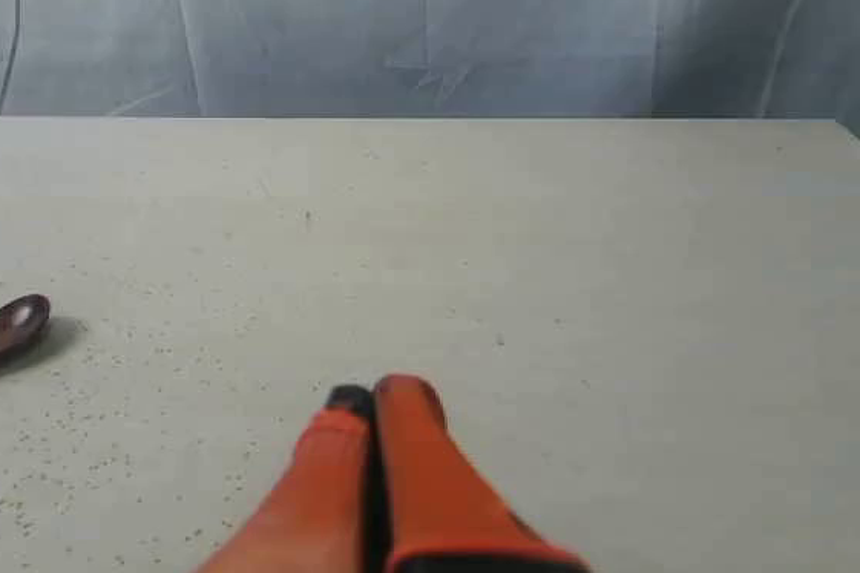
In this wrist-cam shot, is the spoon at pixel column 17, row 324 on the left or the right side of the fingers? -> Going by the photo, left.
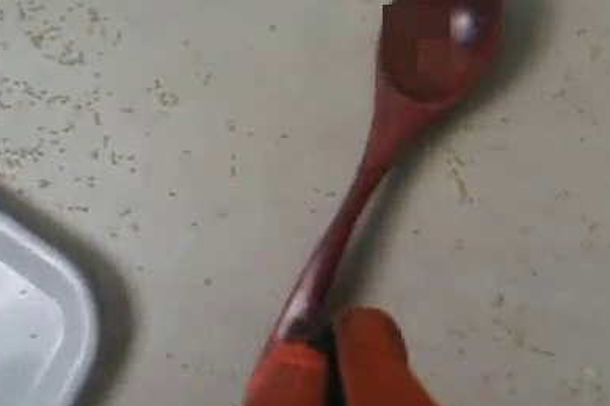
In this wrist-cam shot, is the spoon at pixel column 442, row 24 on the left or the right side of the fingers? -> Going by the photo, right.
